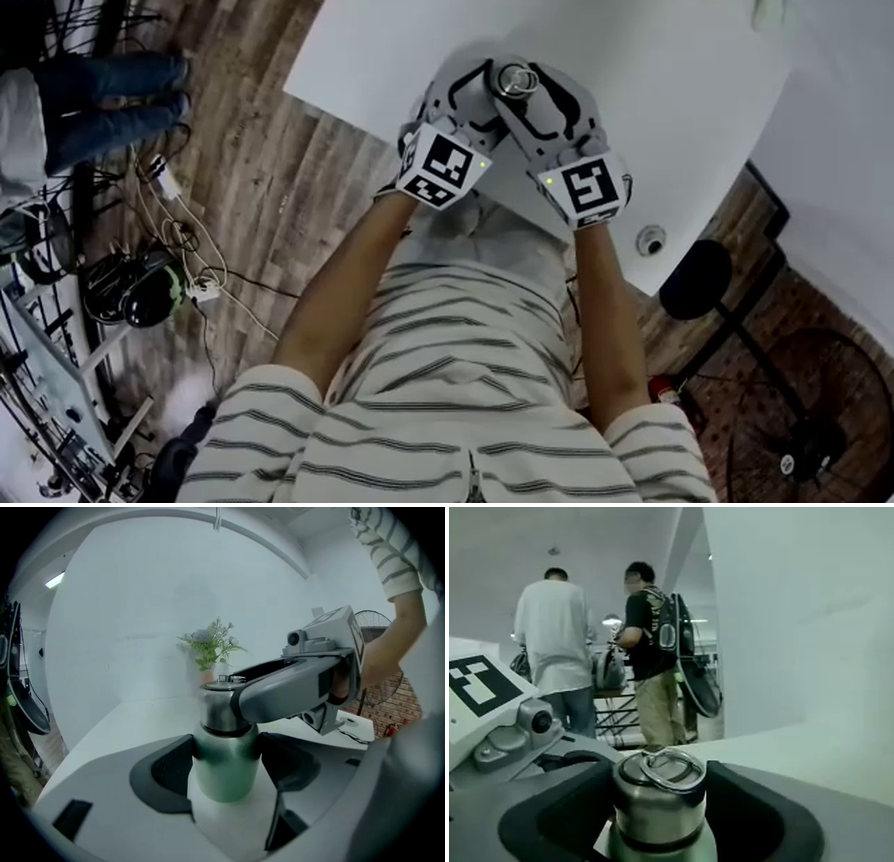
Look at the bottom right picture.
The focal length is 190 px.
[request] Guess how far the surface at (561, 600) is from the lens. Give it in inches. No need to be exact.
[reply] 42 inches
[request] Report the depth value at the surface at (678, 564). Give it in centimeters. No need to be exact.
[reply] 217 centimeters
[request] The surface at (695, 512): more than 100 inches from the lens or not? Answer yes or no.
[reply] No
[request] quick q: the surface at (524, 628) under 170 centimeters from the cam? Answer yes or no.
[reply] Yes
